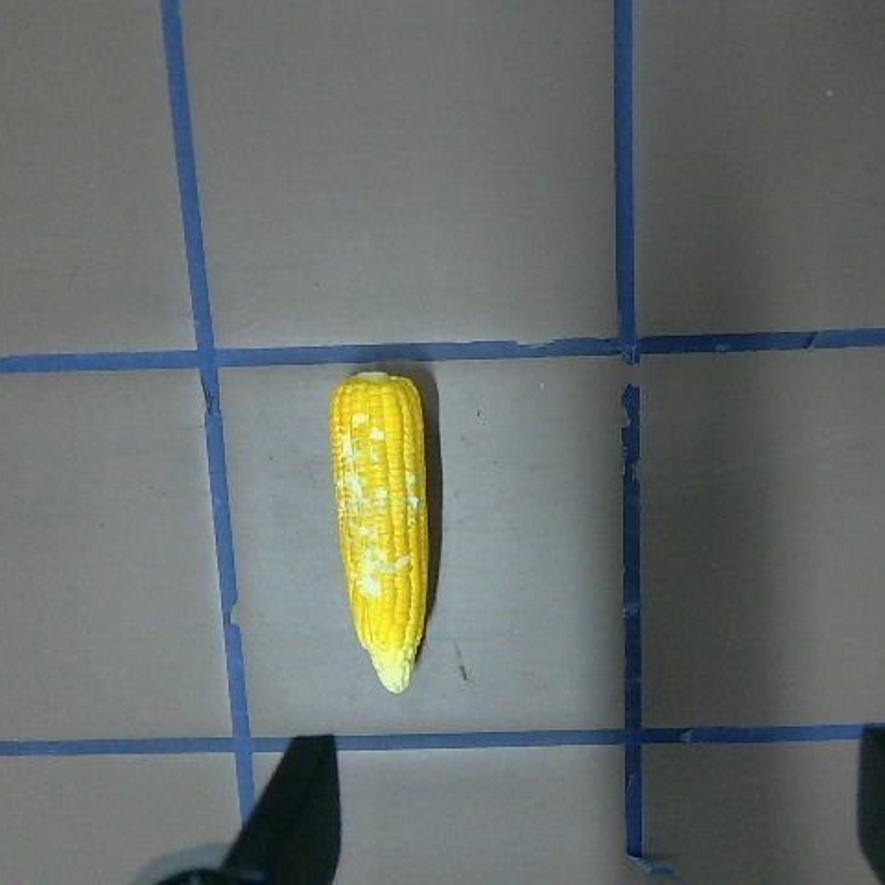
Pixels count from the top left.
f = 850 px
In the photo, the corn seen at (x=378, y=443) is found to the left of the gripper.
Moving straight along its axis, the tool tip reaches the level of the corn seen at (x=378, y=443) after 28 centimeters.
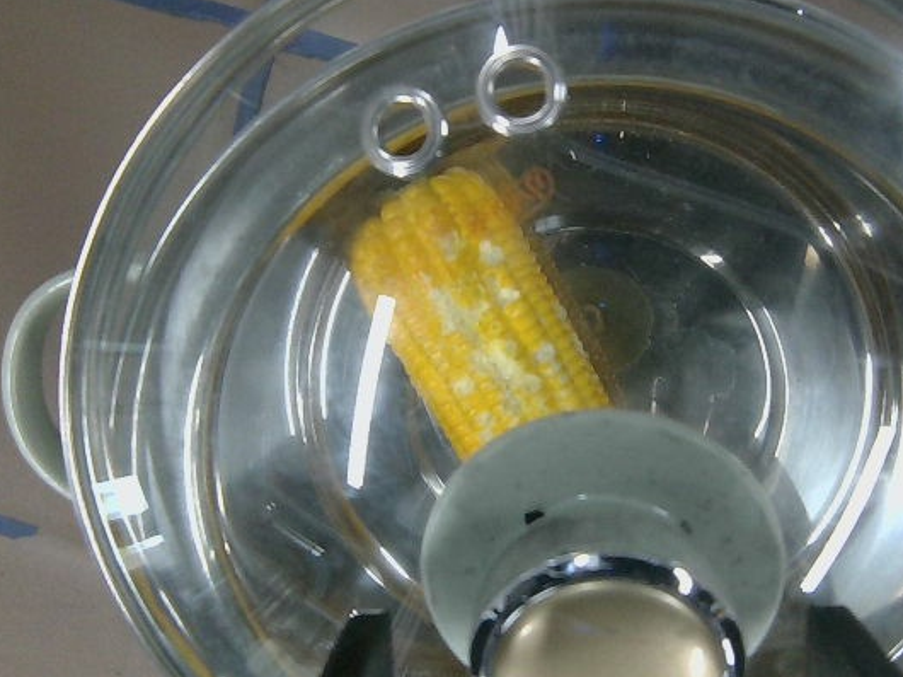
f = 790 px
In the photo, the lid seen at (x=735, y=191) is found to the right of the gripper.
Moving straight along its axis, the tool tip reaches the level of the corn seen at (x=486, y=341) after 6 centimeters.
